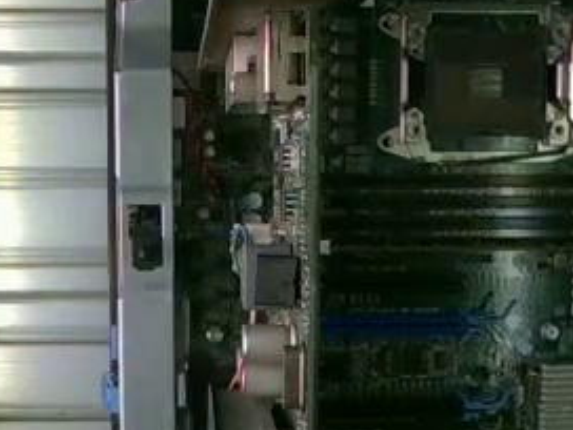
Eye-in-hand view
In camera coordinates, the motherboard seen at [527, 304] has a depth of 16.5 in.
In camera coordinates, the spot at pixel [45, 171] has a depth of 16.0 in.
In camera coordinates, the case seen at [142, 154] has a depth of 9.7 in.
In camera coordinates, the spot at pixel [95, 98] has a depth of 16.1 in.
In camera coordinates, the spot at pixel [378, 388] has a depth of 16.2 in.
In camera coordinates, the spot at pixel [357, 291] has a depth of 16.0 in.
